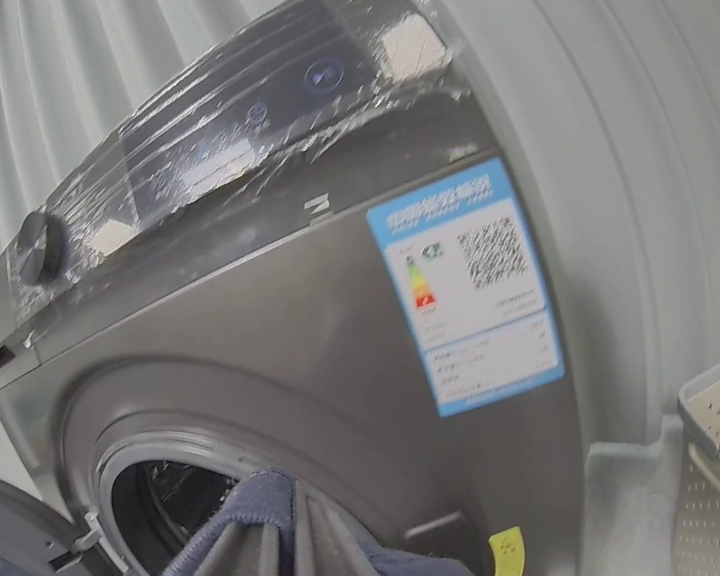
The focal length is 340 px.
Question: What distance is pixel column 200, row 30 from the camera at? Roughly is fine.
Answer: roughly 68 centimeters

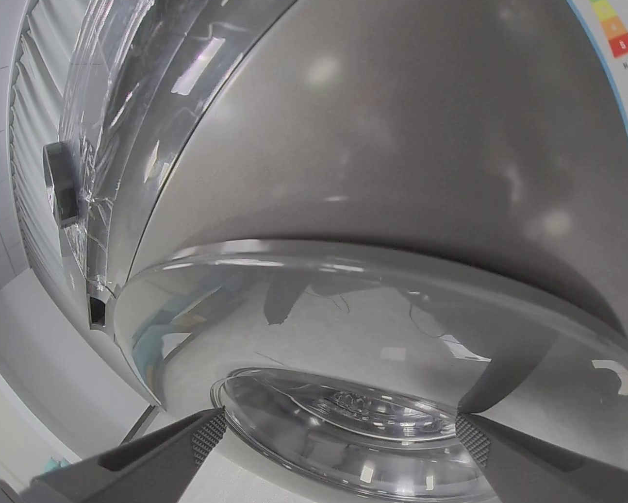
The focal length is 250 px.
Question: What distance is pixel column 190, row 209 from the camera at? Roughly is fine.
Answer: roughly 9 centimeters

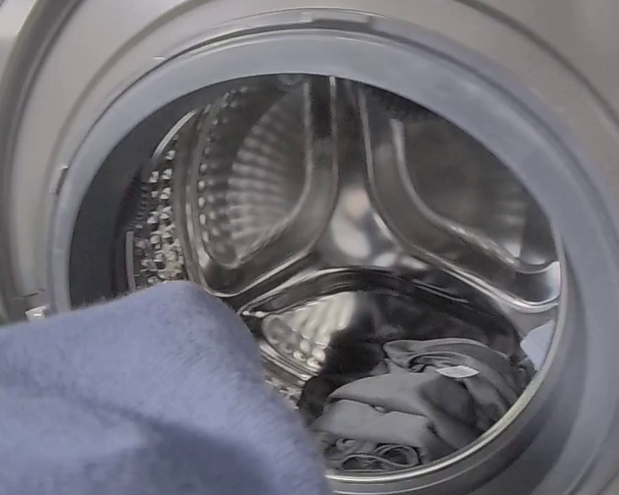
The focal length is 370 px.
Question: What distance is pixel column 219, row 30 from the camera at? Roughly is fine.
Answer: roughly 14 centimeters

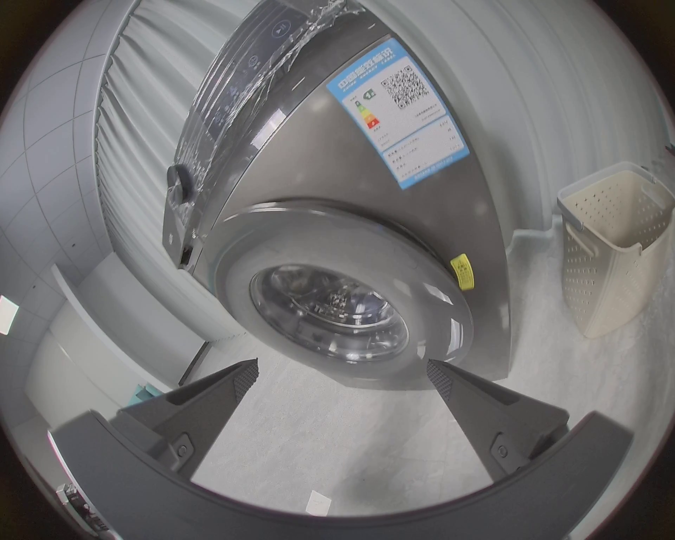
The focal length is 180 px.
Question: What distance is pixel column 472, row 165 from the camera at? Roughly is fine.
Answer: roughly 12 centimeters

